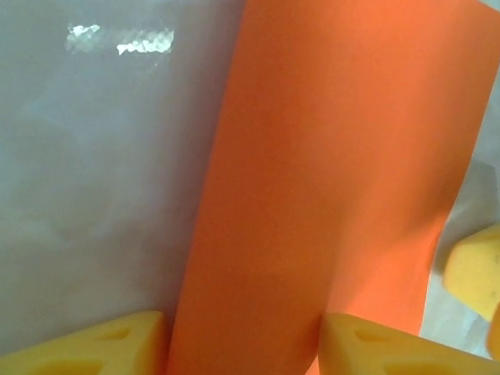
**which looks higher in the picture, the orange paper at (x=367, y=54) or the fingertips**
the orange paper at (x=367, y=54)

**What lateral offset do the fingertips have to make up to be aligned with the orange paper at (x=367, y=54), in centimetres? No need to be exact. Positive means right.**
+2

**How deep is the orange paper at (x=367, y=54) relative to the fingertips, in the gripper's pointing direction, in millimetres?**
13

